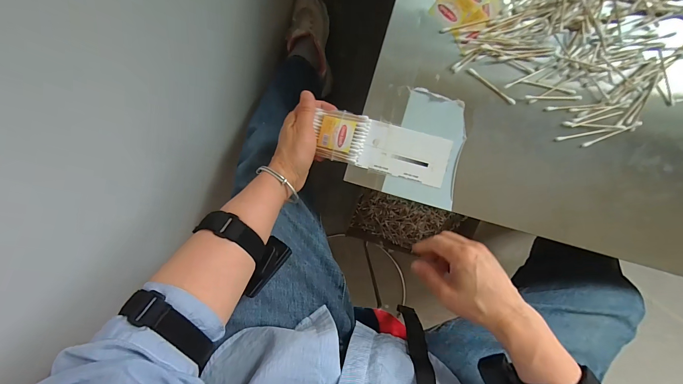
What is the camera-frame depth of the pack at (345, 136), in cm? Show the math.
Edge pixels: (313, 124), (367, 134)
Real size across the view ≈ 7.1 cm
Size in the image = √((367 - 313)² + (134 - 124)²) = 55 px
Focal length ≈ 310 px
Distance from the camera = focal length · real size / size in the image = 310 · 7.1 / 55 = 40.0 cm
